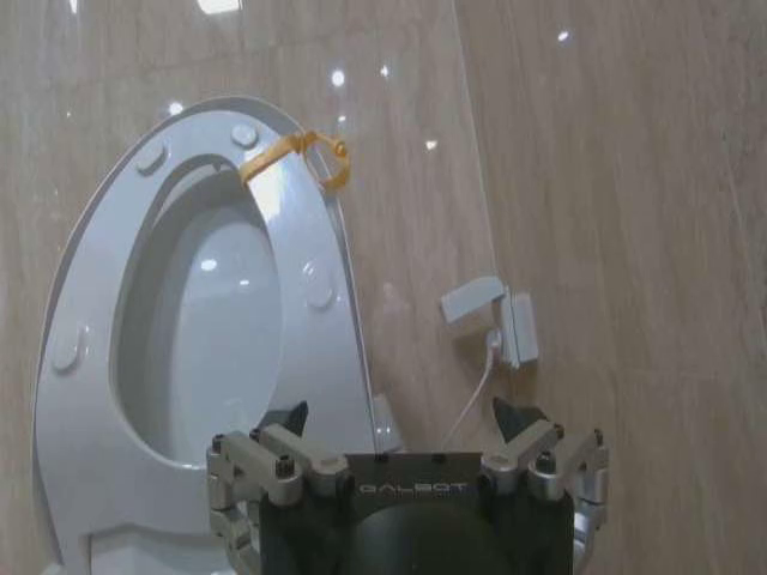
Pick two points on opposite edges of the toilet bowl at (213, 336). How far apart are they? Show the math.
Real span ≈ 36.8 cm
Opposite edges: (40, 360), (356, 318)
Span in the image = √((356 − 40)² + (360 − 318)²) = 319 px
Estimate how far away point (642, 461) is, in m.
0.43
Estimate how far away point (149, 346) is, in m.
0.50
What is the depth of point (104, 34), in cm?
85.3
